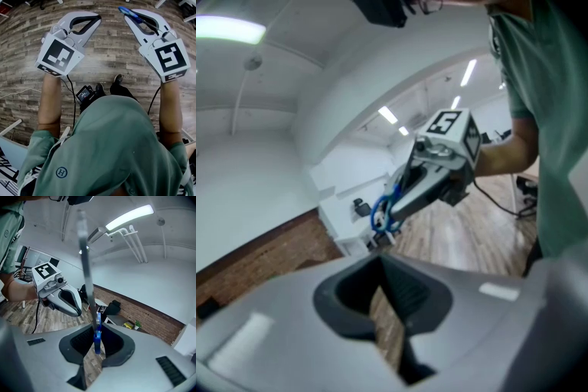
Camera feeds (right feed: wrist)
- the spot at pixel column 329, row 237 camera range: 1.89 meters.
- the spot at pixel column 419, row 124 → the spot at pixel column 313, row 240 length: 6.64 meters.
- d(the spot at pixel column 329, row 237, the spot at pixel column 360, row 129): 3.40 meters.
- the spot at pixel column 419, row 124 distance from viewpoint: 5.57 meters.
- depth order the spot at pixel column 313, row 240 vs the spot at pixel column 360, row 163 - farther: The spot at pixel column 360, row 163.
